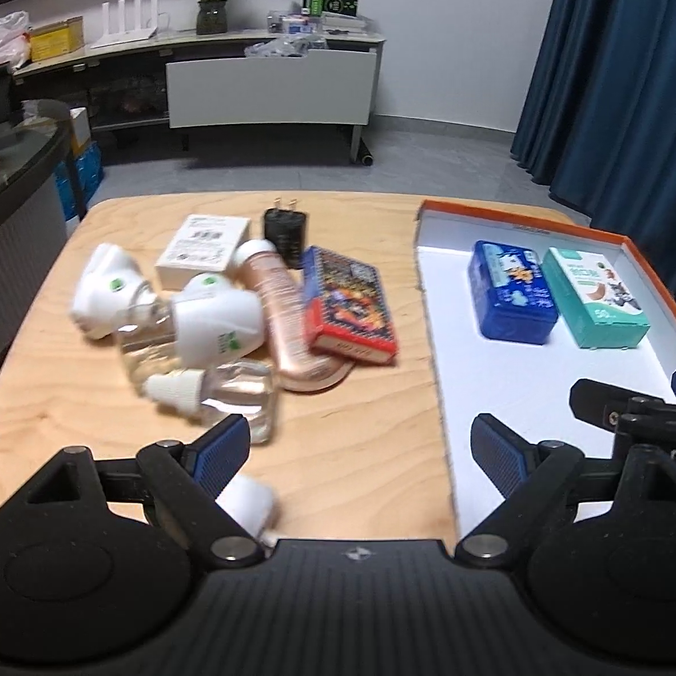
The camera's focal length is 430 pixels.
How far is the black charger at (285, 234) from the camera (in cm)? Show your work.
Actual span ≈ 3.4 cm
Edge pixels: (262, 233), (305, 236)
Apparent span = √((305 - 262)² + (236 - 233)²) = 43 px
Distance from the camera = focal length × actual span / apparent span = 430 × 3.4 / 43 = 34.0 cm
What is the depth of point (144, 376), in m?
0.228
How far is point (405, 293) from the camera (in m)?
0.342
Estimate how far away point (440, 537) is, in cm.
20.0
